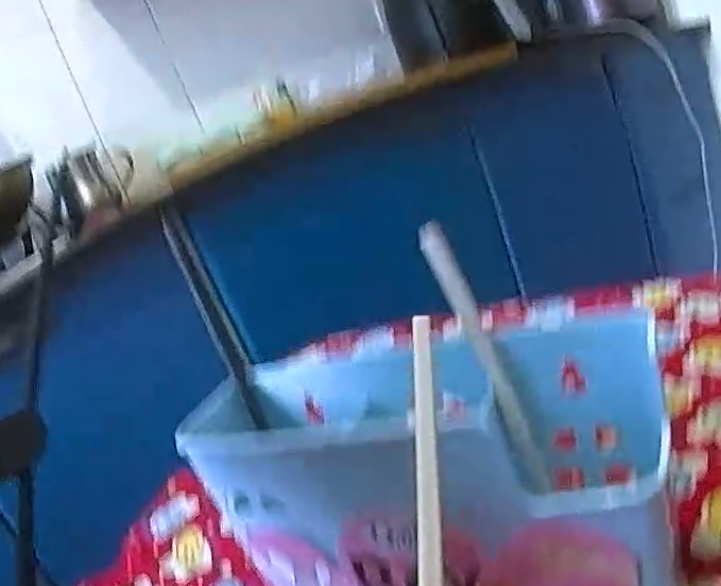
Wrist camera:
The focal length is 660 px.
> distance from pixel 110,383 to pixel 715,308 (millimetres)?
around 665 mm
> What's the z-distance of pixel 501,562 from the camera (millimetres)?
around 207 mm
> More than 2000 mm between the camera and pixel 37,203? True or false?
false
